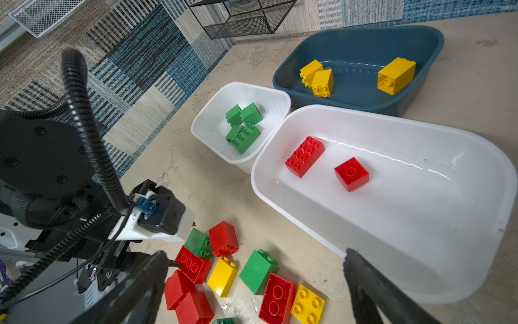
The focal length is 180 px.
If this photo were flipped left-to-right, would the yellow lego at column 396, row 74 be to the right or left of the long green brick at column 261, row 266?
Left
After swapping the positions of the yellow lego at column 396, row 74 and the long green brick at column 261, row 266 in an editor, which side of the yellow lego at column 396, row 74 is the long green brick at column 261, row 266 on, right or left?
Right
